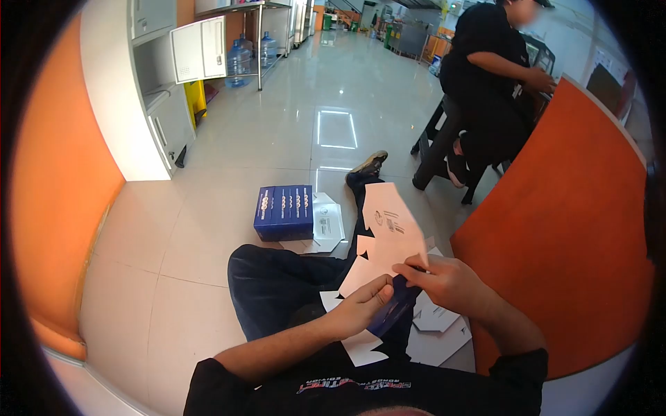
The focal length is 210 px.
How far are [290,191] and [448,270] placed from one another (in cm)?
64.1

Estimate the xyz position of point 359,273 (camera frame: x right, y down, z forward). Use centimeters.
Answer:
(5.4, 15.3, 50.2)

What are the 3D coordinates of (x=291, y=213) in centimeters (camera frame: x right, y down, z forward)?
(-15.6, 1.2, 72.2)

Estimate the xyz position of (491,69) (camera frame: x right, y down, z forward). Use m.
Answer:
(0.580, -0.531, 0.505)

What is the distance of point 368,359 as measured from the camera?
0.244 metres

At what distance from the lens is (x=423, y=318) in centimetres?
62.7

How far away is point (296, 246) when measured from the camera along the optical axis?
0.775m

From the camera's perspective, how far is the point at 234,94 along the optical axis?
165.8 cm

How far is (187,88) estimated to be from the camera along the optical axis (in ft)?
3.075

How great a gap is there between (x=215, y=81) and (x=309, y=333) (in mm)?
2292

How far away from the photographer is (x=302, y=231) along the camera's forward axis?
74.1 centimetres

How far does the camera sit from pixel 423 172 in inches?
40.03

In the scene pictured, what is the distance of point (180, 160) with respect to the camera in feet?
3.087

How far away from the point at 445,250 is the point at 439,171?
0.382 meters

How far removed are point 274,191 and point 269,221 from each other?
5.20 inches

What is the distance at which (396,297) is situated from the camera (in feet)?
0.979
